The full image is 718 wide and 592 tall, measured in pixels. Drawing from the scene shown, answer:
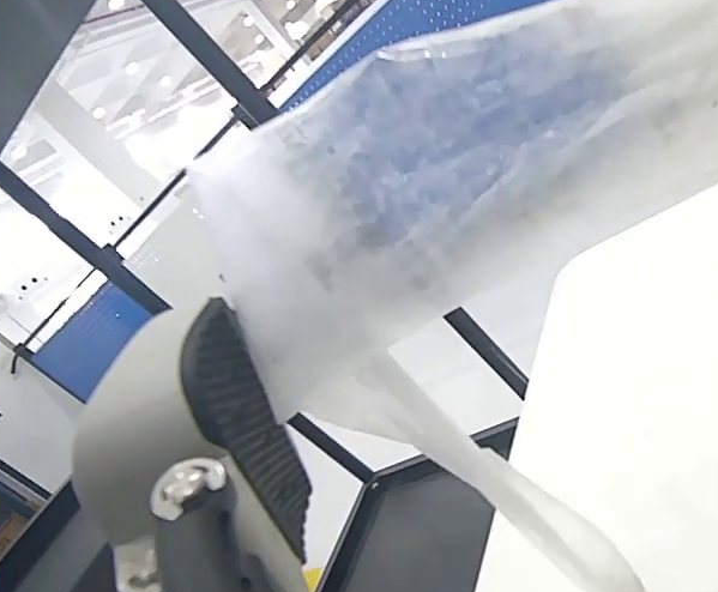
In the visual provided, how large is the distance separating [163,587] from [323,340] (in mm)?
48

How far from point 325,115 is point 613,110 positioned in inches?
2.10

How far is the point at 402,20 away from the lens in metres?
2.294

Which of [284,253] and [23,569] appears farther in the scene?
[23,569]

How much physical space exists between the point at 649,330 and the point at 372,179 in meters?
0.317

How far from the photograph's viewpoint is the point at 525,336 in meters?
1.723

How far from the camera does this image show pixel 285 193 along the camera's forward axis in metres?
0.115

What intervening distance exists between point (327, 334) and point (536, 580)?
0.239 metres

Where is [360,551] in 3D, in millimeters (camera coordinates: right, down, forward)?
(-2, 361, 815)

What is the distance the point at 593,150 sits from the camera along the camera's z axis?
3.88 inches

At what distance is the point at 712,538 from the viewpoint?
0.719 feet

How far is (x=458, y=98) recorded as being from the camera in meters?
0.105

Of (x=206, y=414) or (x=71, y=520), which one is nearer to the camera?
(x=206, y=414)

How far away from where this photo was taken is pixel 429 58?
10.6 cm

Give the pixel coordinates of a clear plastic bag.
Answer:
(500, 168)

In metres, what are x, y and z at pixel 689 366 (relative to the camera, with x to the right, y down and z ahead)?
(0.192, 0.041, 0.304)

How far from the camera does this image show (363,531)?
84.4cm

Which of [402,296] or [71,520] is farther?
[71,520]
